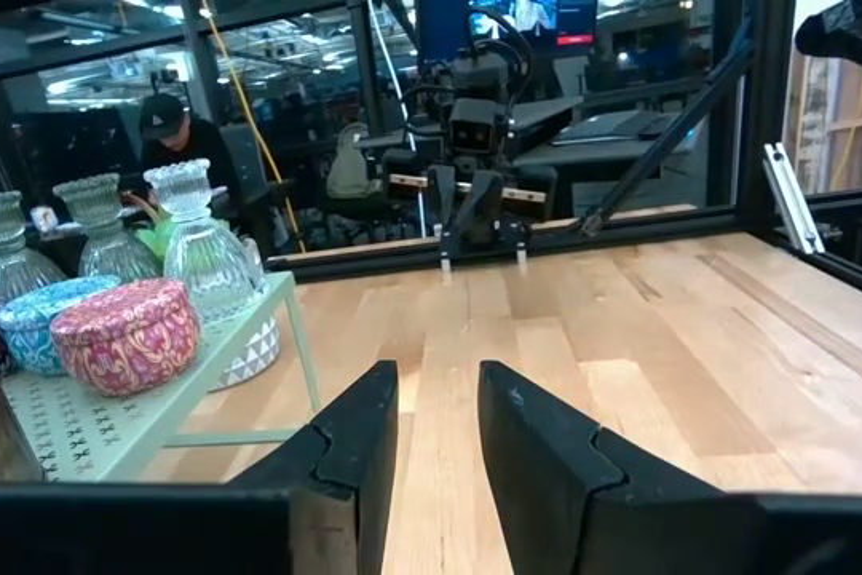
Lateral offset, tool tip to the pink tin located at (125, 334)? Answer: 0.127m left
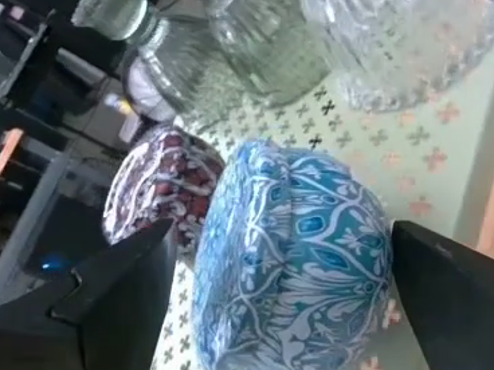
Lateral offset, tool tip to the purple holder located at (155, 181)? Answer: 0.048m left
